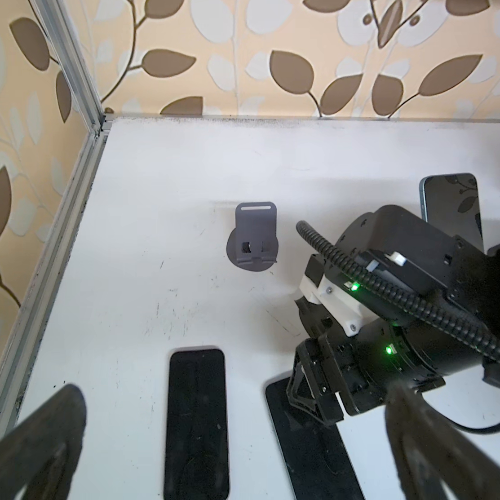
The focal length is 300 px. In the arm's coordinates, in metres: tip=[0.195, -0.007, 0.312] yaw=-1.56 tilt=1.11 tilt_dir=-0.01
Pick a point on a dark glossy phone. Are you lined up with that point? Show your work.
Dark glossy phone: pixel (197, 426)
Spot straight below the gripper: (224, 450)
Offset right in the picture ≈ -0.032 m
Offset up in the picture ≈ 0.022 m
Picture right, in the arm's axes = (cos(yaw), sin(yaw)) = (cos(-1.56), sin(-1.56)) = (0.011, -1.000)
Picture up, in the arm's axes = (-sin(yaw), cos(yaw)) = (1.000, 0.011)
Move = offset right × picture right + offset up × picture up = -0.032 × (0.011, -1.000) + 0.022 × (1.000, 0.011) = (0.022, 0.032) m
Goal = tip + move = (0.195, -0.007) + (0.022, 0.032) = (0.217, 0.025) m
Length of the move = √(0.022² + 0.032²) = 0.039 m
Lined up (within 0.02 m)? 0.039 ≥ 0.02, so no
